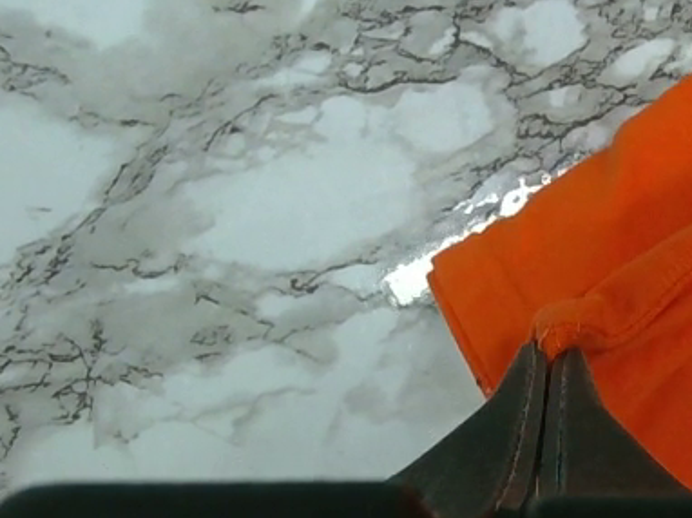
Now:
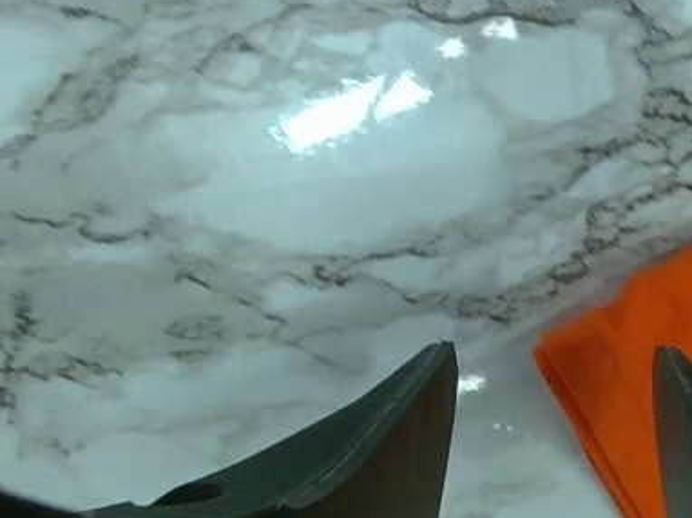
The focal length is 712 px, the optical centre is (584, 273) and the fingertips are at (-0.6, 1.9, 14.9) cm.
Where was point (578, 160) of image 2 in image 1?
[474, 177]
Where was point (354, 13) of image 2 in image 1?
[304, 96]
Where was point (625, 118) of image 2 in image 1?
[504, 141]
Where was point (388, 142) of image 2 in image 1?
[335, 182]
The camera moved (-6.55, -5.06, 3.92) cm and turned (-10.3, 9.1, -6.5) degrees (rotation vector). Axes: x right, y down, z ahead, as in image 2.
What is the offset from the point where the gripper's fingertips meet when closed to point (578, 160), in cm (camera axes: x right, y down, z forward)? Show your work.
Match in image 1: (474, 177)
Lens distortion: small
Without the rotation = (474, 177) rotated by (10.3, -9.1, 6.5) degrees = (367, 16)
Disparity in x = 367 - 578 = -211 px
Pixels from centre = 367 - 584 = -217 px
Depth = (focal length * move right - pixels from centre * move ahead) / disparity = (712 * (-6.55) - (-217) * 3.92) / (-211) = (-4663.6 - (-850.64)) / (-211) = -3812.96 / (-211) = 18.1 cm
Right of the camera = (x - centre x) * depth / focal length = (578 - 584) * 18.1 / 712 = -0.2 cm
Down from the camera = (y - centre y) * depth / focal length = (160 - 273) * 18.1 / 712 = -2.9 cm
From the fingertips = (right, down, depth) - fingertips = (-0.2, -2.9, 18.1) - (-0.6, 1.9, 14.9) = (0.4, -4.8, 3.2) cm
If I closed now, would that point be between the fingertips? no
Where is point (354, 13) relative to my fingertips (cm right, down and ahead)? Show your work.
Match in image 1: (304, 96)
Lens distortion: small
Without the rotation = (304, 96) rotated by (10.3, -9.1, 6.5) degrees = (171, -113)
Disparity in x = 171 - 354 = -183 px
Pixels from centre = 171 - 584 = -413 px
Depth = (focal length * move right - pixels from centre * move ahead) / disparity = (712 * (-6.55) - (-413) * 3.92) / (-183) = (-4663.6 - (-1618.96)) / (-183) = -3044.64 / (-183) = 16.6 cm
Right of the camera = (x - centre x) * depth / focal length = (354 - 584) * 16.6 / 712 = -5.4 cm
Down from the camera = (y - centre y) * depth / focal length = (13 - 273) * 16.6 / 712 = -6.1 cm
From the fingertips = (right, down, depth) - fingertips = (-5.4, -6.1, 16.6) - (-0.6, 1.9, 14.9) = (-4.8, -8.0, 1.7) cm
If I closed now, would that point be between the fingertips? no
